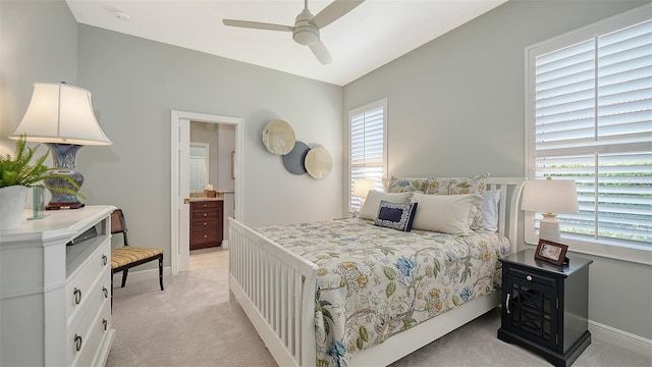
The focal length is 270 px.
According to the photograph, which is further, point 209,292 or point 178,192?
point 178,192

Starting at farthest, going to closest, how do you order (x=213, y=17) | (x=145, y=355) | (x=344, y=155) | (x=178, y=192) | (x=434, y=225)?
(x=344, y=155) → (x=178, y=192) → (x=213, y=17) → (x=434, y=225) → (x=145, y=355)

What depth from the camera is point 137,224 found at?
10.7 feet

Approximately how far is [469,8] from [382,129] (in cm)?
176

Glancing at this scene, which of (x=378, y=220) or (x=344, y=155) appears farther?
(x=344, y=155)

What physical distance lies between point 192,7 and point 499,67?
312 centimetres

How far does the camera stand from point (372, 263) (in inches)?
61.4

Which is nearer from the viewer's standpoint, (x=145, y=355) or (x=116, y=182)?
(x=145, y=355)

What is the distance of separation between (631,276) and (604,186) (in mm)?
661

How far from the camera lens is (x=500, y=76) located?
8.73ft

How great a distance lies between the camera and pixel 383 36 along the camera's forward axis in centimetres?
321

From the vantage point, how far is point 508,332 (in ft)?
6.66

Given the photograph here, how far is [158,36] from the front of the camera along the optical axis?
10.6 ft

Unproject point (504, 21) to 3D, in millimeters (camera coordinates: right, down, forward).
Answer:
(1749, -1580, 2629)

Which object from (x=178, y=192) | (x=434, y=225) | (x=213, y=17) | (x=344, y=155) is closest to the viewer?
(x=434, y=225)

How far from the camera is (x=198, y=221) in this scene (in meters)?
4.77

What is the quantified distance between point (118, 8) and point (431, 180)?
12.1 feet

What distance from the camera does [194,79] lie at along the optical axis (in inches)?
141

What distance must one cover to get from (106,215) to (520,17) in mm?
3712

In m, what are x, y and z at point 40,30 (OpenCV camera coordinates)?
(-2.10, -1.13, 1.98)

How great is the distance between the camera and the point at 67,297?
1089mm

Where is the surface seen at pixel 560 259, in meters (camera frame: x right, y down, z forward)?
(1.67, 0.54, 1.91)

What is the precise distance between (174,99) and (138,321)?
2.57m
